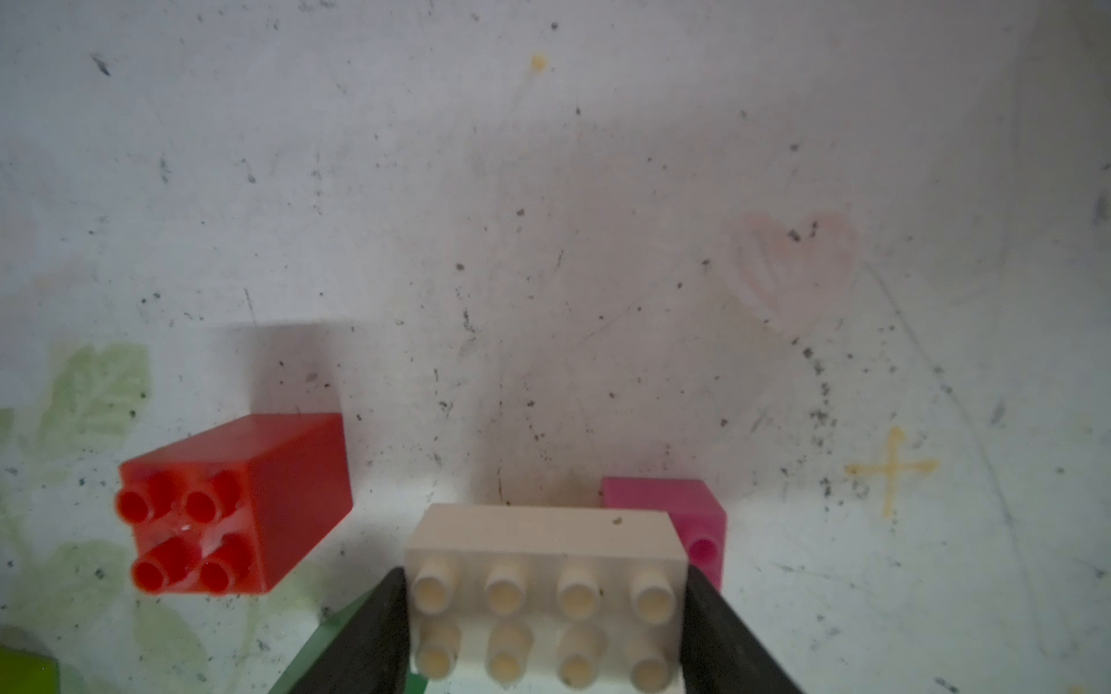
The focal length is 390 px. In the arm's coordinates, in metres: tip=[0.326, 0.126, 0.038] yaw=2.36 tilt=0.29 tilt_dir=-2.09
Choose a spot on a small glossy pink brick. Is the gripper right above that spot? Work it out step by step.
Small glossy pink brick: pixel (684, 497)
Spot straight below the gripper: (547, 584)
Offset right in the image: about 0.038 m
Offset up in the image: about 0.010 m
Image right, in the arm's axes = (cos(yaw), sin(yaw)) = (cos(2.36), sin(2.36)) = (-0.710, 0.704)
Image up, in the arm's axes = (-sin(yaw), cos(yaw)) = (-0.704, -0.710)
Move = offset right * image right + offset up * image up = 0.038 * (-0.710, 0.704) + 0.010 * (-0.704, -0.710) = (-0.034, 0.020) m
Goal = tip + move = (0.326, 0.126) + (-0.034, 0.020) = (0.292, 0.146) m
Distance to move = sqrt((-0.034)^2 + 0.020^2) = 0.039 m
Lined up (within 0.02 m)? 0.039 >= 0.02, so no
